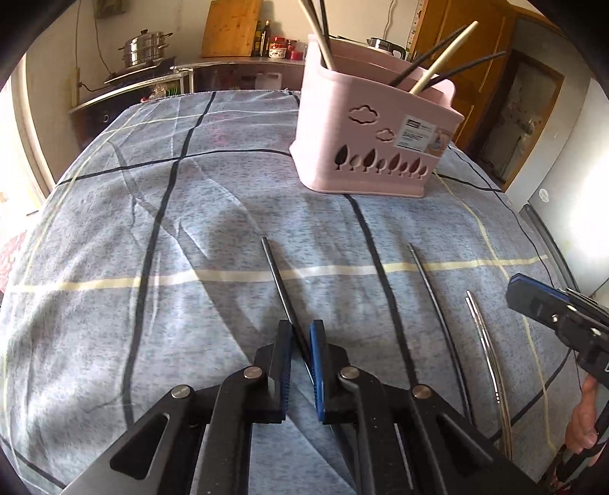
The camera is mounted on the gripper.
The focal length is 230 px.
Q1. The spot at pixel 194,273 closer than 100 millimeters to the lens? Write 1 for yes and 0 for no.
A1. 0

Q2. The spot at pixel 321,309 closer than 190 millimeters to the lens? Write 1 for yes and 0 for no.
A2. 1

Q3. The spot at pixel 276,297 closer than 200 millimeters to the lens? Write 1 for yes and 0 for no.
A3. 1

